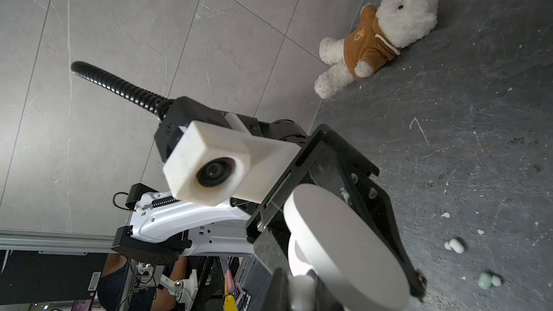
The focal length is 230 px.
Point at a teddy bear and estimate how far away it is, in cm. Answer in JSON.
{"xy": [395, 23], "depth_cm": 48.5}
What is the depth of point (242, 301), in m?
0.84
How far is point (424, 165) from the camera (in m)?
0.44
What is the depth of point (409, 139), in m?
0.48
